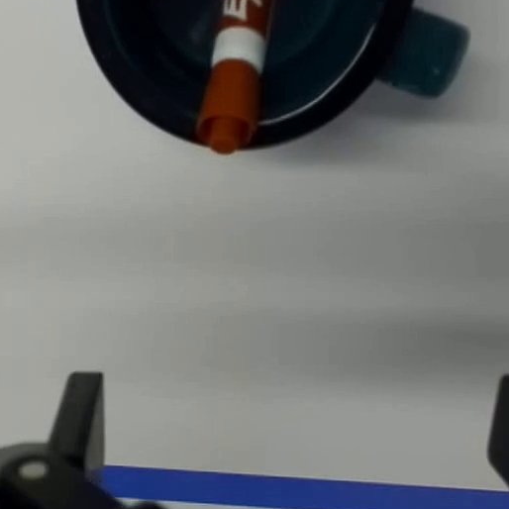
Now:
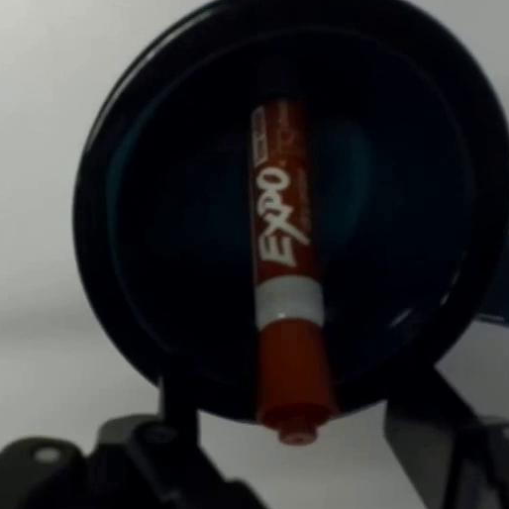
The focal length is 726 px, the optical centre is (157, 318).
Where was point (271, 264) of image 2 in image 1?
[229, 18]
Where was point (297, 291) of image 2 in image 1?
[243, 40]
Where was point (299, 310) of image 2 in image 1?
[242, 53]
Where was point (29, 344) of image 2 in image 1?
[52, 100]
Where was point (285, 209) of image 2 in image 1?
out of view
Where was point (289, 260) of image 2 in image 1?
[242, 16]
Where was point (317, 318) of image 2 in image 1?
[257, 63]
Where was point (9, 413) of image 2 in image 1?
[32, 160]
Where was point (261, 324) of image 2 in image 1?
[214, 62]
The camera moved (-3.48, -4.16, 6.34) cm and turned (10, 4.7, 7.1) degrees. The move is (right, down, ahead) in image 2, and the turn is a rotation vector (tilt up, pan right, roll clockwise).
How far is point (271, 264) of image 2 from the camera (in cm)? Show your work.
In image 1: (229, 18)
Lens distortion: small
Corrected for the turn = (229, 18) rotated by (-10, -4.7, -7.1) degrees = (139, 156)
Shift in x = 139 - 271 = -132 px
Pixels from centre = 139 - 157 = -18 px
Depth = (focal length * move right - pixels from centre * move ahead) / shift = (726 * (-3.48) - (-18) * 6.34) / (-132) = (-2526.48 - (-114.12)) / (-132) = -2412.36 / (-132) = 18.3 cm
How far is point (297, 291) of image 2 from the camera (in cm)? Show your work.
In image 1: (243, 40)
Lens distortion: small
Corrected for the turn = (243, 40) rotated by (-10, -4.7, -7.1) degrees = (155, 174)
Shift in x = 155 - 297 = -142 px
Pixels from centre = 155 - 157 = -2 px
Depth = (focal length * move right - pixels from centre * move ahead) / shift = (726 * (-3.48) - (-2) * 6.34) / (-142) = (-2526.48 - (-12.68)) / (-142) = -2513.8 / (-142) = 17.7 cm
